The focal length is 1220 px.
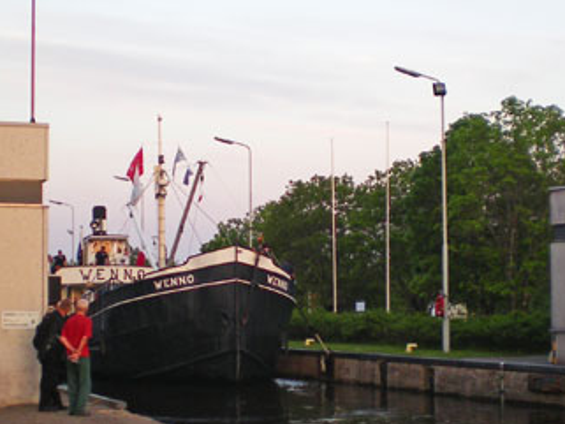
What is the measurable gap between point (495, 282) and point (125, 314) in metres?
21.6

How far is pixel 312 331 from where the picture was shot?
58007 mm

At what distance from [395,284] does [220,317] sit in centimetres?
3626

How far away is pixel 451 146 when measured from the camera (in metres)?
62.4

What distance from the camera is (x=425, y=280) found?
60501mm

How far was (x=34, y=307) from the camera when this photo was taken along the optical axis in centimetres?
2020

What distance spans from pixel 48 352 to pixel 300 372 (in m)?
28.4

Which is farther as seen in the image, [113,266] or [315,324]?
[315,324]

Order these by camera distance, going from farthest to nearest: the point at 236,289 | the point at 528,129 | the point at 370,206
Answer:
1. the point at 370,206
2. the point at 528,129
3. the point at 236,289

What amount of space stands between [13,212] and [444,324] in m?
20.9

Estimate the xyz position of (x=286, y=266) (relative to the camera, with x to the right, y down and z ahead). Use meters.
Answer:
(0.14, 1.99, 44.74)

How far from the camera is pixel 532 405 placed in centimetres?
2973

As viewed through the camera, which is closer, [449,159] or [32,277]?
[32,277]

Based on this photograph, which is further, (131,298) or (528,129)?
(528,129)

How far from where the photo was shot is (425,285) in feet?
199

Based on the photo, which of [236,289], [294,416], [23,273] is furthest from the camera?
[236,289]

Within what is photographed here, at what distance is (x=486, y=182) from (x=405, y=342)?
10.5m

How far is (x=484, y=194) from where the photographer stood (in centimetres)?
5792

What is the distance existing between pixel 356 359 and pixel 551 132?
23568 millimetres

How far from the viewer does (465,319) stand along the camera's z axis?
4622 cm

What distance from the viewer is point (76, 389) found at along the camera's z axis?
18.5 m

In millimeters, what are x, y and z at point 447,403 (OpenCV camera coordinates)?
(4316, 5001, 31776)

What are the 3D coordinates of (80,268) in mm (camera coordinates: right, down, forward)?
(-7482, 2087, 45722)
